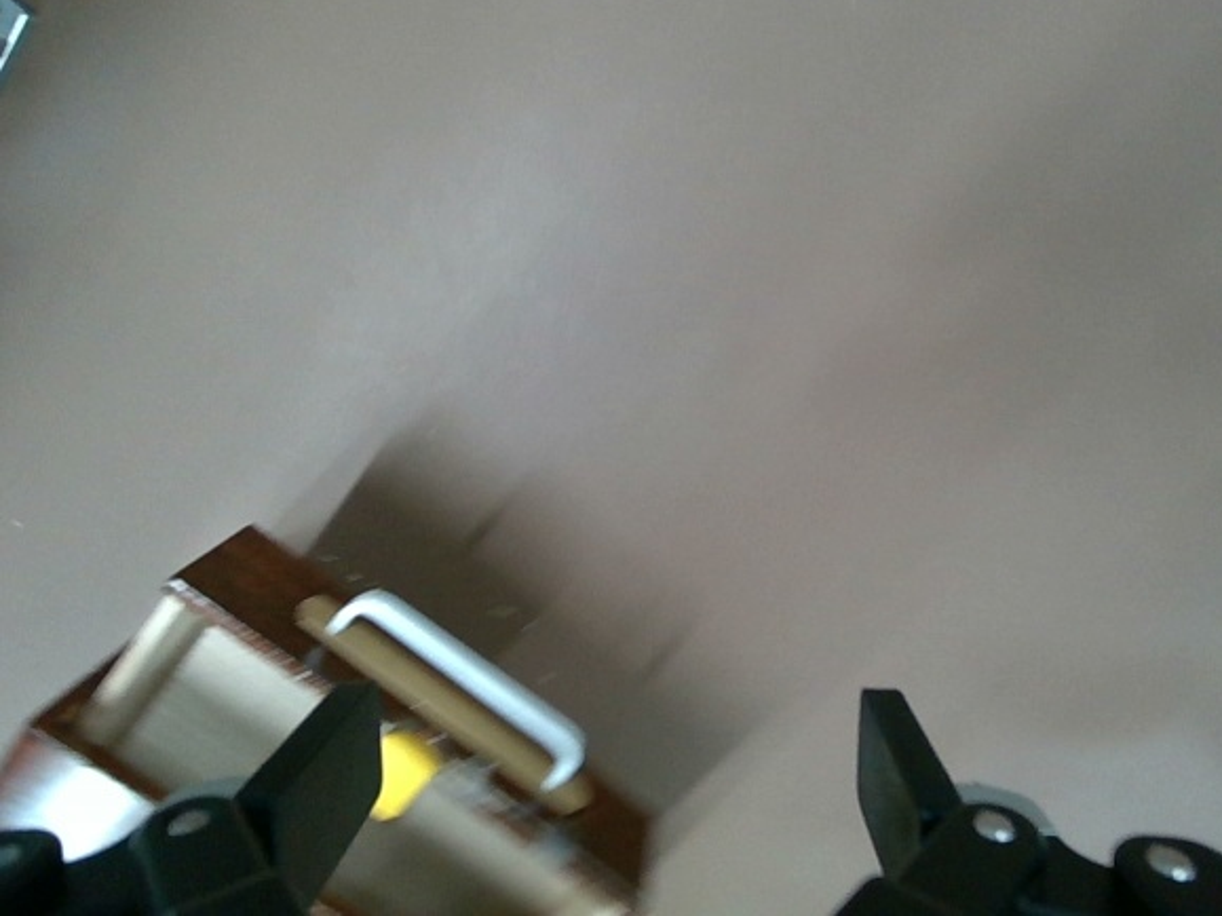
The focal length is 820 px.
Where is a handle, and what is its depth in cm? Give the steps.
Location: (376, 608)
Edges: (349, 602), (578, 771)
Apparent span = sqrt((578 - 349)**2 + (771 - 602)**2) = 285 px
Physical span ~ 16.5 cm
Depth = focal length * physical span / apparent span = 820 * 16.5 / 285 = 47.5 cm
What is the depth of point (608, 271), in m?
0.552
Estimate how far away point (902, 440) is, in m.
0.568
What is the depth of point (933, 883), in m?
0.094
